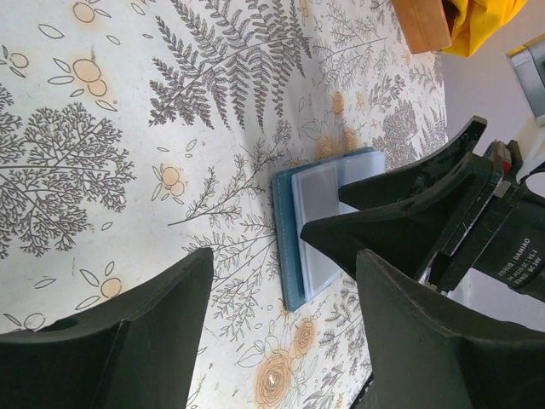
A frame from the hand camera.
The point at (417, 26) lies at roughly 41.4 centimetres from the camera.
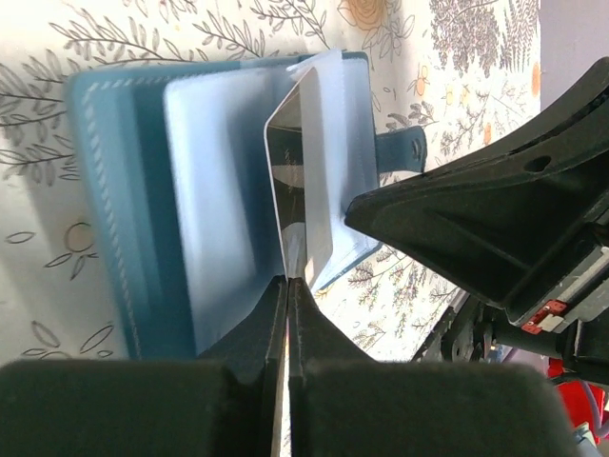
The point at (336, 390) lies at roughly 3.2 centimetres from the camera.
